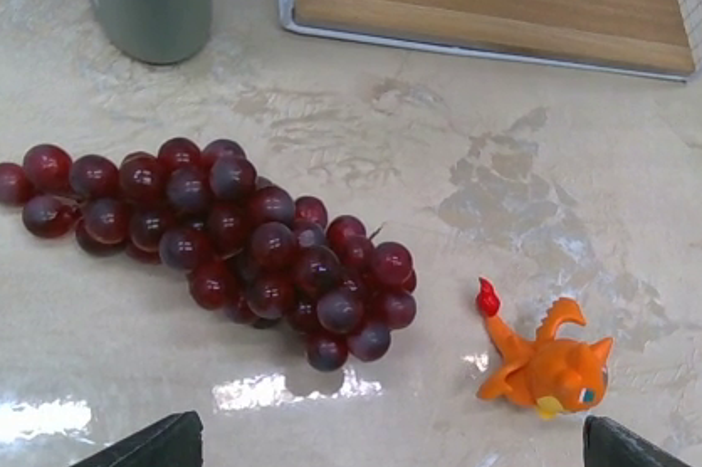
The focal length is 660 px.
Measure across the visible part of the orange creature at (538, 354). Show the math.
True size ≈ 5.6 cm
Edges: (526, 406), (549, 308)
Size in pixels = √((549 − 526)² + (406 − 308)²) = 101 px
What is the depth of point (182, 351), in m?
0.317
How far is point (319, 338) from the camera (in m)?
0.295
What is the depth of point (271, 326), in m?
0.334
